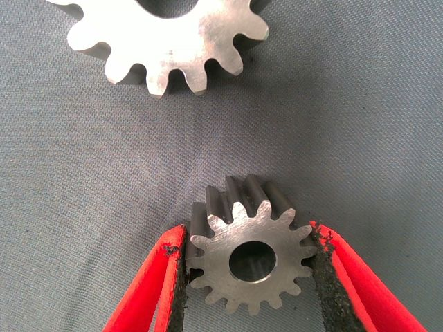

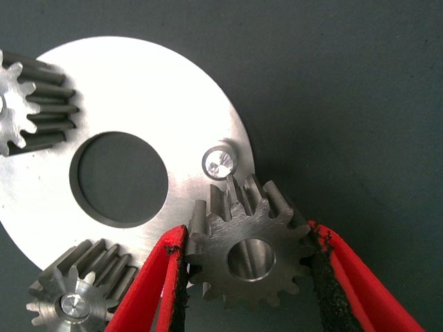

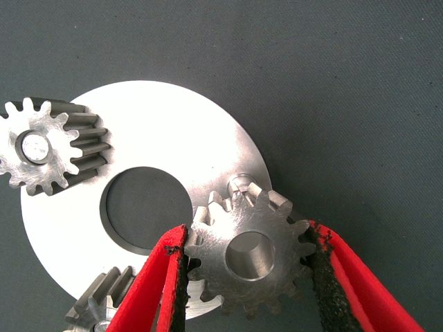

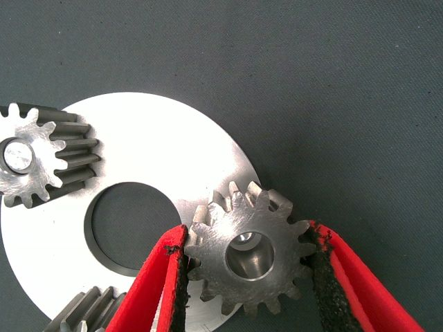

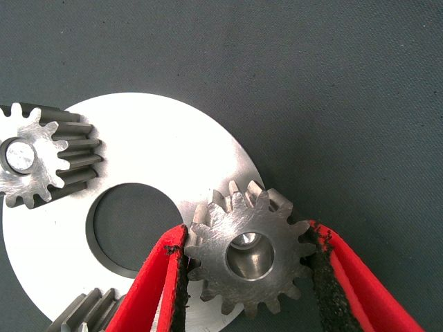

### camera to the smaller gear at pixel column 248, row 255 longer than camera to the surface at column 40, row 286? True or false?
false

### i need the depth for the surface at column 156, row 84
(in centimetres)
approx. 13.2 cm

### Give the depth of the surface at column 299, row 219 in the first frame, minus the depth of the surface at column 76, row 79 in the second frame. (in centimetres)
-3.9 cm

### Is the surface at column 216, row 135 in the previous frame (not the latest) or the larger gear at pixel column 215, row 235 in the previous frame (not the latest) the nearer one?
the larger gear at pixel column 215, row 235 in the previous frame (not the latest)

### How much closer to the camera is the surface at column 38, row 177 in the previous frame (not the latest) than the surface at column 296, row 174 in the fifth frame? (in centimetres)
3.2 cm

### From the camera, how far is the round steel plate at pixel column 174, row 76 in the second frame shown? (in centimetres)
approx. 12.4 cm

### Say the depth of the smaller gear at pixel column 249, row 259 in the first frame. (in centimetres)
approx. 8.8 cm

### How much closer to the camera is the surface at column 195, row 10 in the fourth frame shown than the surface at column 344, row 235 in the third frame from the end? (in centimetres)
2.1 cm

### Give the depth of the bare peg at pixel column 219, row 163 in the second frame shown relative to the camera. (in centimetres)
approx. 12.2 cm

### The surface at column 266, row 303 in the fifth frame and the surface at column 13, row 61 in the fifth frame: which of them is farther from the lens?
the surface at column 13, row 61 in the fifth frame

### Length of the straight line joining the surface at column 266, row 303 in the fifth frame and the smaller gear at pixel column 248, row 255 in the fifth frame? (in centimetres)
approx. 1.5 cm

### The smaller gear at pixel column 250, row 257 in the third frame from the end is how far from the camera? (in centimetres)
approx. 9.0 cm

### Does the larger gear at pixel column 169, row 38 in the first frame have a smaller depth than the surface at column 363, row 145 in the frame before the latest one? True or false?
true

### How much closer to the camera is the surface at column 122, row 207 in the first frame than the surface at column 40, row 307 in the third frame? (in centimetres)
6.1 cm

